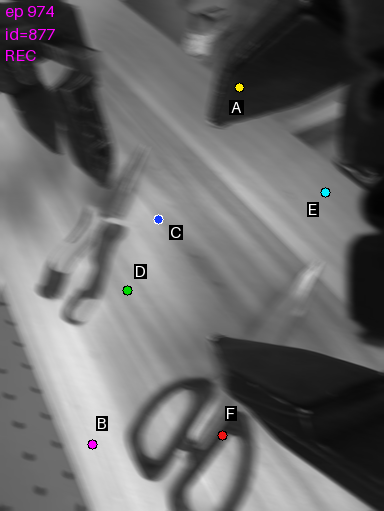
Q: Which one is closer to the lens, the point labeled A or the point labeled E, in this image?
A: the point labeled A
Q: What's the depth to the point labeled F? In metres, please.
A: 0.190 metres
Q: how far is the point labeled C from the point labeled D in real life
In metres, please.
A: 0.061 metres
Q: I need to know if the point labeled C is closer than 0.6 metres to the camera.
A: yes
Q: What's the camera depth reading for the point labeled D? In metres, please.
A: 0.250 metres
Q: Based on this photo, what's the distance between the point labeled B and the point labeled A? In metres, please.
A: 0.262 metres
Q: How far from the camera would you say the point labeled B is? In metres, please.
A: 0.241 metres
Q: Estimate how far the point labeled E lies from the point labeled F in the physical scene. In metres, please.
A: 0.162 metres
